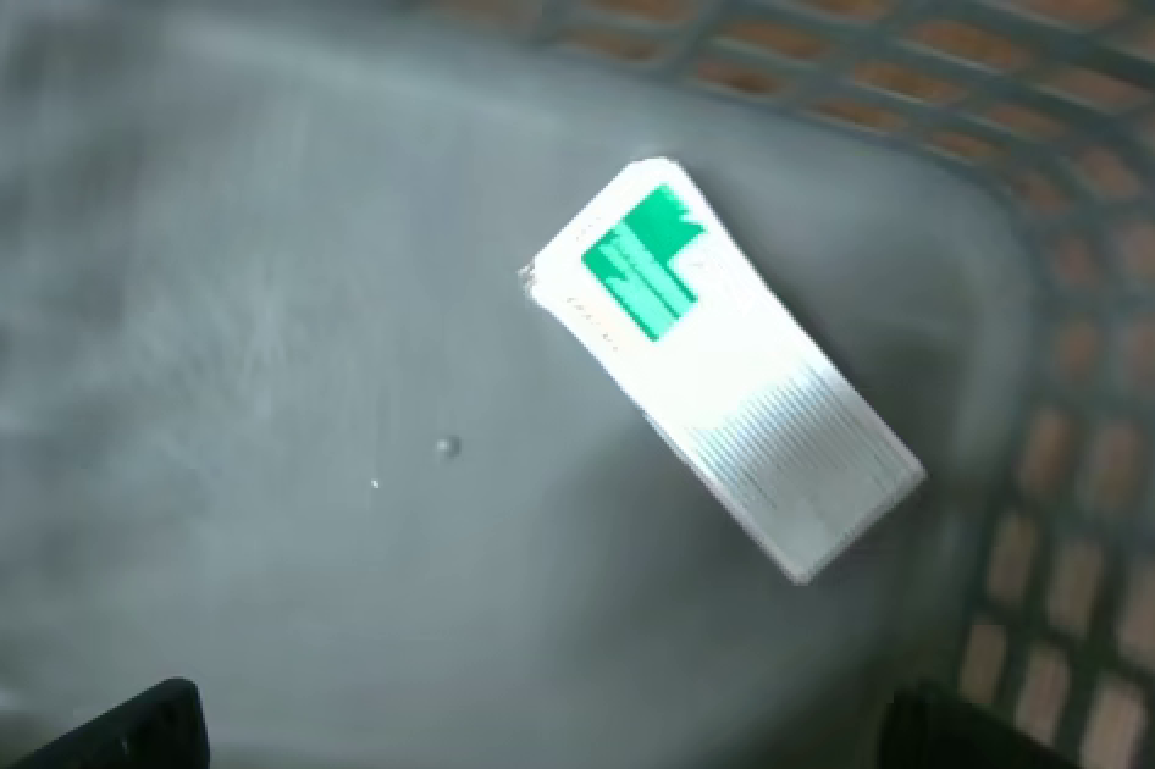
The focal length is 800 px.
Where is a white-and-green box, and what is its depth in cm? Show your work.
Position in the image: (724, 367)
Endpoints: (584, 208), (873, 523)
Size in the image = √((873 − 584)² + (523 − 208)²) = 427 px
Physical size ≈ 12.9 cm
Depth = focal length × physical size / size in the image = 800 × 12.9 / 427 = 24.2 cm
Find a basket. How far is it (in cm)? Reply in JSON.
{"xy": [128, 367], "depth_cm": 22.4}
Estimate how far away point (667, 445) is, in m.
0.25
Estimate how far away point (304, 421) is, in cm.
23.3
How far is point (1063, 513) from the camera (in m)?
0.24
